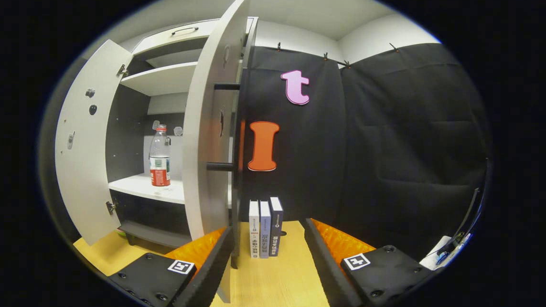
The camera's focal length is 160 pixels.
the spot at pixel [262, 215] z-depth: 45 centimeters
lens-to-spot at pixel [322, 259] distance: 7 centimeters
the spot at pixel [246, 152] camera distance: 81 centimeters
